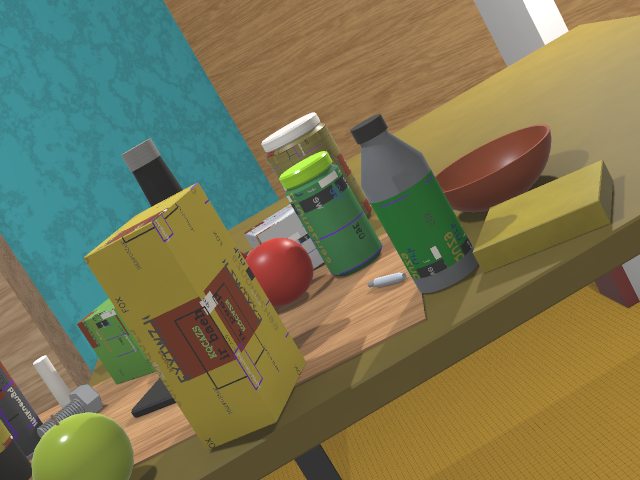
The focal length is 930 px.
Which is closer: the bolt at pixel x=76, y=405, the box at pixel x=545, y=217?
The box
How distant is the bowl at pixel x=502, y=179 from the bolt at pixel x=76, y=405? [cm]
51.4cm
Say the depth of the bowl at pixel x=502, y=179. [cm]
89.4cm
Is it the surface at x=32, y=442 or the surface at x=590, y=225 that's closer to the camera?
The surface at x=590, y=225
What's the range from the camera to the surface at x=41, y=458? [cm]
73.4cm
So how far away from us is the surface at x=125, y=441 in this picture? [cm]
75.7cm
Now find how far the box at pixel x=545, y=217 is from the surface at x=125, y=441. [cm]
38.6cm
